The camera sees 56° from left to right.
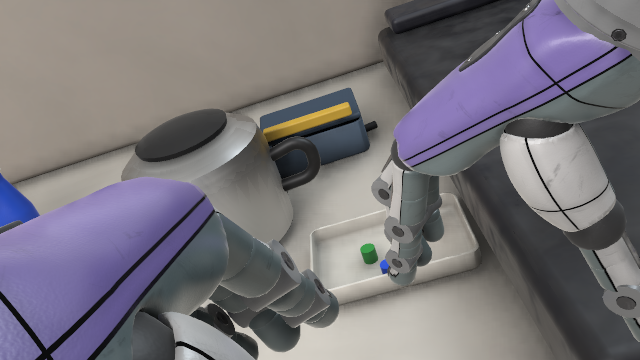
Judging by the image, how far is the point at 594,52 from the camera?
7.09 inches

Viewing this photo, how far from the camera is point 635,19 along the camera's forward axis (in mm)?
164

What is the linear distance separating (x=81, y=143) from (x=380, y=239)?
64.3 centimetres

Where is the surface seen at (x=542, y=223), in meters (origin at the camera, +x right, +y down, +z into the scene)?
(0.161, 0.032, 0.437)

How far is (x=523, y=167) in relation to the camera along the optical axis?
20.8 centimetres

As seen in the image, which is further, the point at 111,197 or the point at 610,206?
the point at 610,206

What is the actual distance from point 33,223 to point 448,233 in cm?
50.3

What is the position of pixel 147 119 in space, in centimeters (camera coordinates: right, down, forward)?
(-28.9, -10.2, 101.2)

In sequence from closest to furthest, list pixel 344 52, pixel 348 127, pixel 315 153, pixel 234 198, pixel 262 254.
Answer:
pixel 262 254, pixel 234 198, pixel 315 153, pixel 348 127, pixel 344 52

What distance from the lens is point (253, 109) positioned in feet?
3.301

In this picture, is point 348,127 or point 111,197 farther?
point 348,127

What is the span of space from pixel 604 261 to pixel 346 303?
0.326 m

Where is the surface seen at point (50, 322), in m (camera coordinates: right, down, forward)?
(-0.031, 0.016, 0.070)

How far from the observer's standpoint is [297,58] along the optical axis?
0.985 m

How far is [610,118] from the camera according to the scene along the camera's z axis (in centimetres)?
52.5

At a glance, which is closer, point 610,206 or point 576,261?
point 610,206

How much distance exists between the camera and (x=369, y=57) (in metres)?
0.995

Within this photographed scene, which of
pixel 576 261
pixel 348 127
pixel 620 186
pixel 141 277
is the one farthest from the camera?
pixel 348 127

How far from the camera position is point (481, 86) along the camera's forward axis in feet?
0.689

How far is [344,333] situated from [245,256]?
367 mm

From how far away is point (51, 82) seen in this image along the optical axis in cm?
96.8

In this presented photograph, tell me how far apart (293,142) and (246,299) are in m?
0.463

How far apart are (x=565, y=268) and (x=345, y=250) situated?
0.243m
